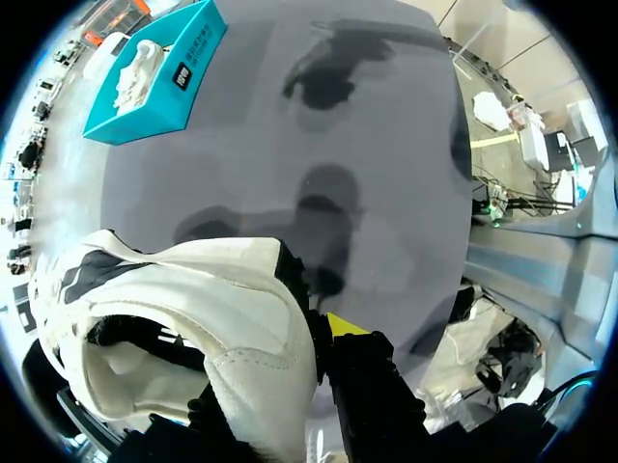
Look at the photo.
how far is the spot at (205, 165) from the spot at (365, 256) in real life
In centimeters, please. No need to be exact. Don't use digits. thirty-five centimetres
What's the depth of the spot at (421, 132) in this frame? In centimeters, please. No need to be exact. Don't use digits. thirty-three centimetres
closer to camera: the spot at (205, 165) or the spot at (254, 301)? the spot at (254, 301)
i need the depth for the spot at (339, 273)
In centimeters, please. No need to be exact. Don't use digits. thirty-six centimetres
